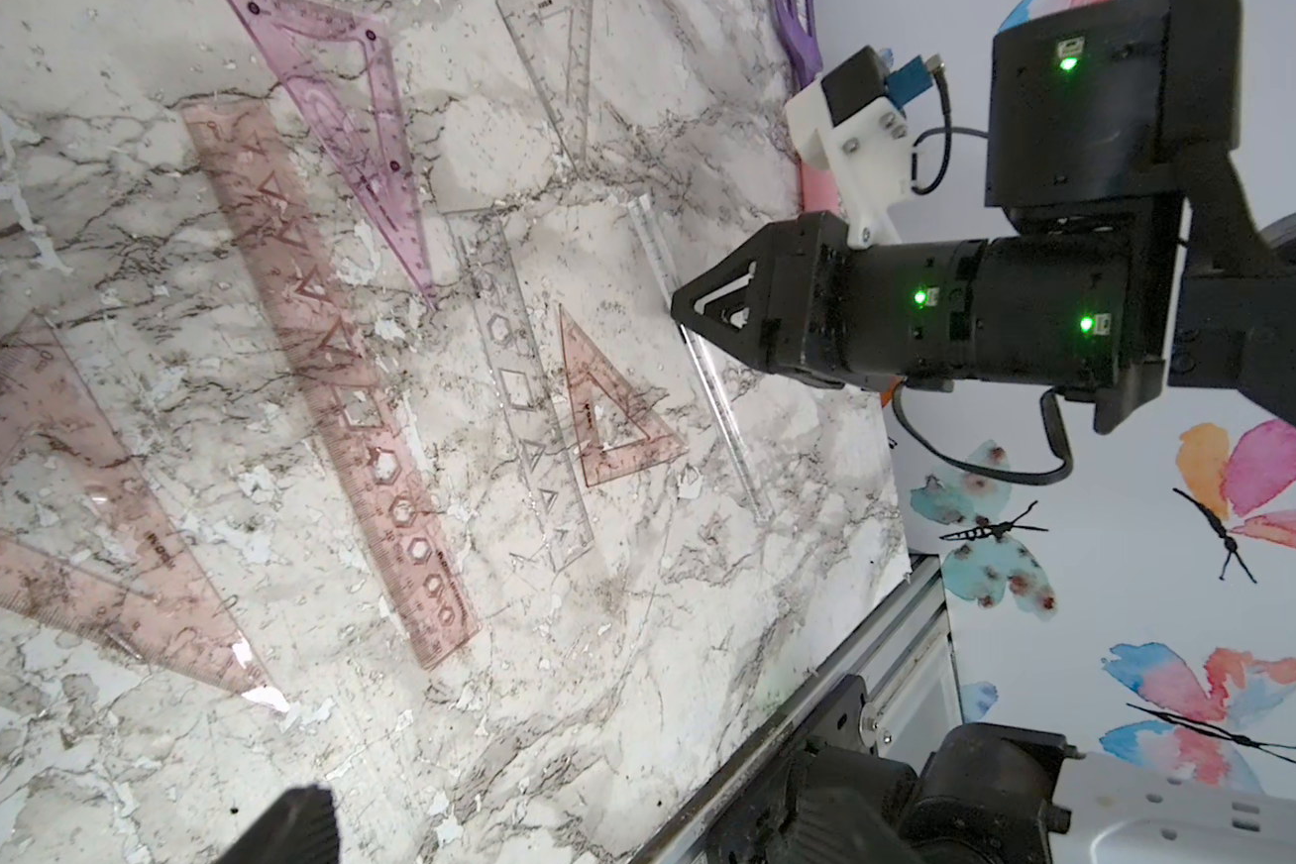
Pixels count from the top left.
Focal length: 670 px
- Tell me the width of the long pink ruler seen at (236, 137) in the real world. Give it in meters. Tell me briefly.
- roughly 0.03m
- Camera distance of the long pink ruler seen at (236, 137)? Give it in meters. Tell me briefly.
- 0.24m from the camera.
